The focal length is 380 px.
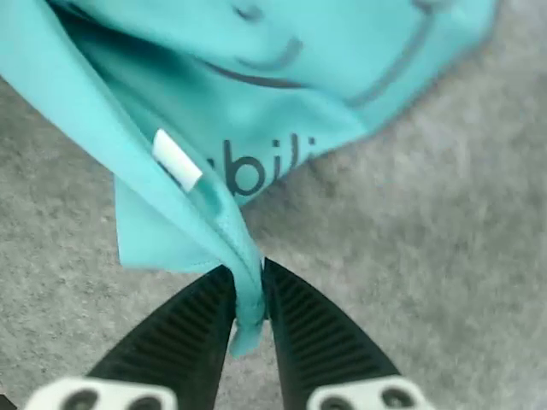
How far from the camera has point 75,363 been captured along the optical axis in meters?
0.21

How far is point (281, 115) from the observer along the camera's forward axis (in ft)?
0.46

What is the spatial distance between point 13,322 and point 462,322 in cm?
23.3

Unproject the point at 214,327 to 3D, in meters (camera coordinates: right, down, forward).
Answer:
(-0.017, 0.032, 0.100)

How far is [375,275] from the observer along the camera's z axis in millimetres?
185

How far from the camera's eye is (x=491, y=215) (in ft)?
0.56

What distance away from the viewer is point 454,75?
0.15 m

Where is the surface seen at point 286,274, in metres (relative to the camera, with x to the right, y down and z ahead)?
(0.002, 0.023, 0.126)

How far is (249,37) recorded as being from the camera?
5.29 inches

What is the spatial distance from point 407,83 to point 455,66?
0.02 meters

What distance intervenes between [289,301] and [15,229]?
14.1 centimetres

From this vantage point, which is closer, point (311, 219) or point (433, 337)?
point (311, 219)

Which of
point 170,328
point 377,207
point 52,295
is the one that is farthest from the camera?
point 52,295

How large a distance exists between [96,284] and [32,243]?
3.4 cm

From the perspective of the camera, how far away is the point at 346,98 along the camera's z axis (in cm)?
13.7

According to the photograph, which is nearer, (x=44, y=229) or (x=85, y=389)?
(x=85, y=389)

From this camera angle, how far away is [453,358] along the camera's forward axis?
0.21 m

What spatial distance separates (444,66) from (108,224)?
15.4 centimetres

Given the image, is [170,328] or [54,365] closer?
[170,328]

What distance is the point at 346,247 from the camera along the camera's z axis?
179mm

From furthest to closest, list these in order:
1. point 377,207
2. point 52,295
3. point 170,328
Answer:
point 52,295 → point 377,207 → point 170,328

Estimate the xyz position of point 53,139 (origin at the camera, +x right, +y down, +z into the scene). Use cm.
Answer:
(-9.3, -2.7, 15.8)

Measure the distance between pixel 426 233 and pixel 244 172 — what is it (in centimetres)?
8.9
